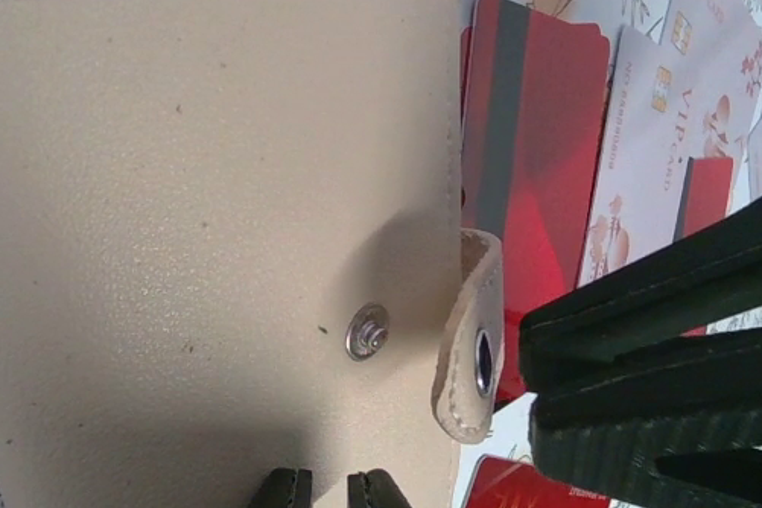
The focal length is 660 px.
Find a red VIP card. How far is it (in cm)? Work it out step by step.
Position in the image: (537, 55)
Edges: (511, 347), (543, 14)
Span in pixels = √((543 - 511)² + (347 - 14)²) = 335 px
Physical span ≈ 7.3 cm
Depth = focal length · physical span / span in pixels = 660 · 7.3 / 335 = 14.4 cm
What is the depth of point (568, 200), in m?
0.16
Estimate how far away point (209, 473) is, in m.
0.08
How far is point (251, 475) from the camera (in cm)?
8.8
